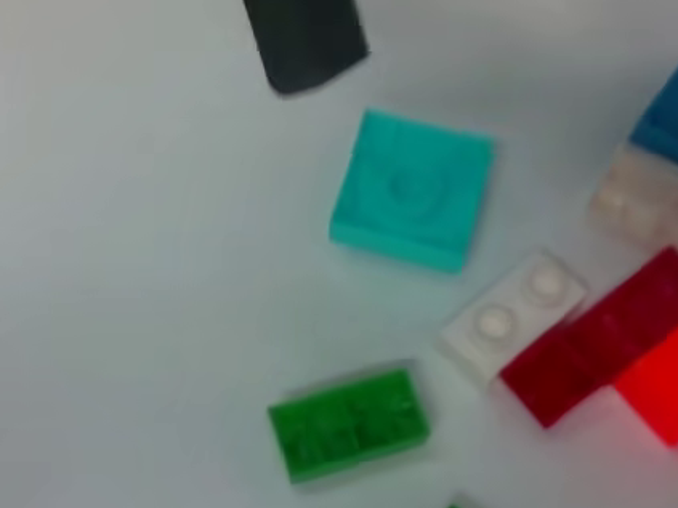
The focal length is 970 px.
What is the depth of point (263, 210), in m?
0.24
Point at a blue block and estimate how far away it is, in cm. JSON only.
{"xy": [414, 185], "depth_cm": 22.8}
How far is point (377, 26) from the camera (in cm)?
25.1
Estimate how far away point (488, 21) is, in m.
0.25
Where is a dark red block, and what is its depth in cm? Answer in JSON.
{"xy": [582, 356], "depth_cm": 21.2}
